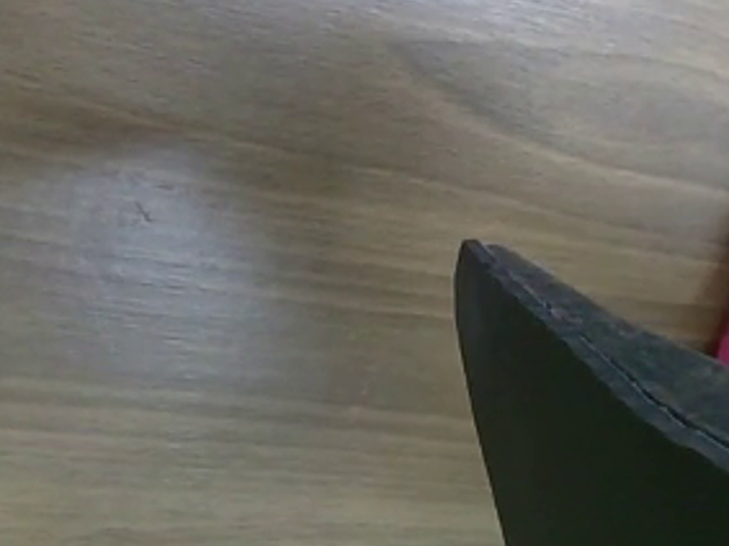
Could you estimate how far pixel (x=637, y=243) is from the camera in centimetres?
Roughly 24.2 cm from the viewpoint.
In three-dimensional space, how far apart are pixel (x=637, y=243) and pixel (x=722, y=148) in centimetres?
Estimated: 2.9 cm.
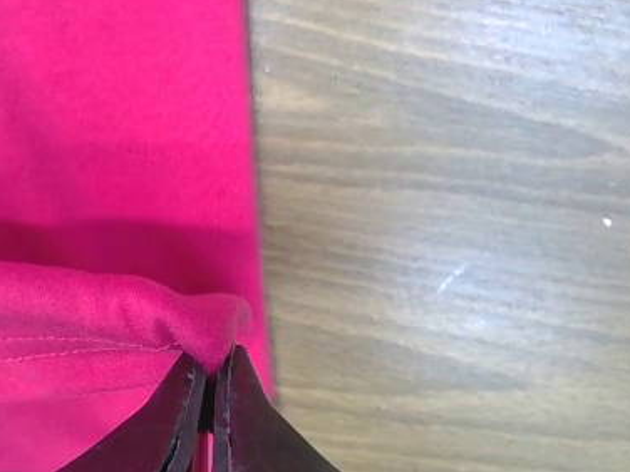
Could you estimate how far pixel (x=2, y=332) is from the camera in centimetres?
Roughly 16.7 cm from the viewpoint.
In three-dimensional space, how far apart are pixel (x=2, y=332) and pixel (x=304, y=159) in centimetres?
Estimated: 9.3 cm.
